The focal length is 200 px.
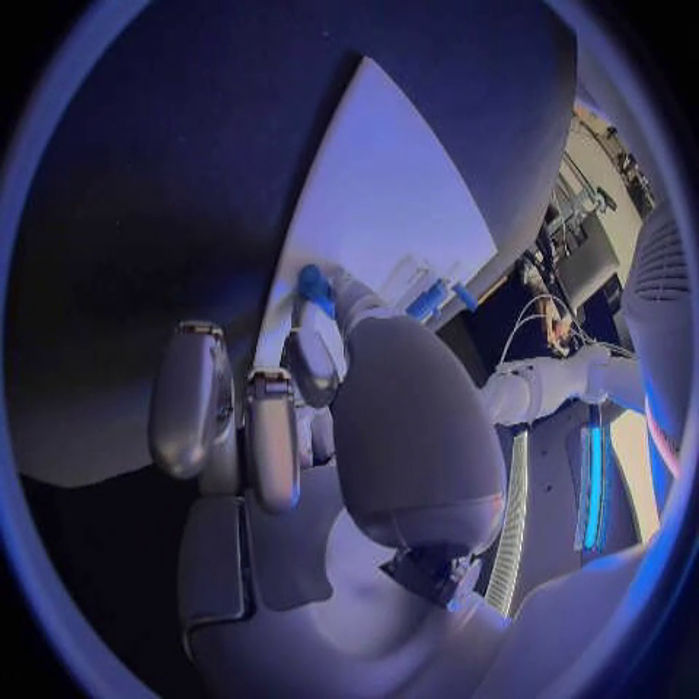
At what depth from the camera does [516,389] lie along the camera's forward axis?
298 millimetres

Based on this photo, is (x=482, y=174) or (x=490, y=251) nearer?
(x=482, y=174)

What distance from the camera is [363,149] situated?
0.222 ft

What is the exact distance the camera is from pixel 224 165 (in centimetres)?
5.0

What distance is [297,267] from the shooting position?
0.108 m

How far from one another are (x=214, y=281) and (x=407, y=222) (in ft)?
0.401

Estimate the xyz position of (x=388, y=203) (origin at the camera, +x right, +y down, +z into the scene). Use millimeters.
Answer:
(25, -67, 99)

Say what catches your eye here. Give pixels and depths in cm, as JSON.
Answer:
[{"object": "board", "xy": [379, 191], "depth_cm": 9.0}]

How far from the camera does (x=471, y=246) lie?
20.4cm

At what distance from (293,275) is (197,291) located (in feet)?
0.182

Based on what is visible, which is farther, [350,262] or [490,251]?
[490,251]

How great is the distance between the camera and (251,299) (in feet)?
0.367

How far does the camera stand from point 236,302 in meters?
0.107

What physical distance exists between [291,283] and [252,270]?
2.6 cm

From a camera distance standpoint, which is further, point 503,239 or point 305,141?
point 503,239

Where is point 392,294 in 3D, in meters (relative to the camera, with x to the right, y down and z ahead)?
(0.047, -0.043, 0.186)

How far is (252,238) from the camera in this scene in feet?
0.268
